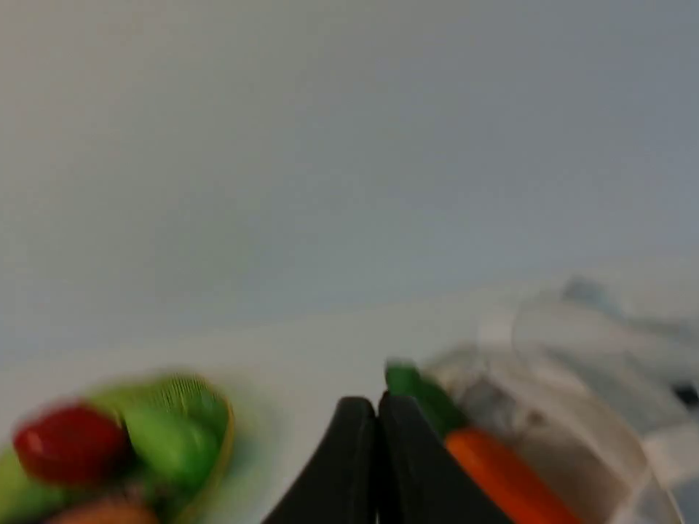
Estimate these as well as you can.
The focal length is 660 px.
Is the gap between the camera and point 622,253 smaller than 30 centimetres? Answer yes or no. No.
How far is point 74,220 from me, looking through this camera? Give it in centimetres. Roughly 58.9 centimetres.
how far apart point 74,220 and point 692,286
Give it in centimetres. Roughly 53.6 centimetres.
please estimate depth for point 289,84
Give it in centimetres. Roughly 49.5 centimetres.
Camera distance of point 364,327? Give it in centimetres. Roughly 63.4 centimetres.
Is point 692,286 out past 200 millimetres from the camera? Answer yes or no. Yes.
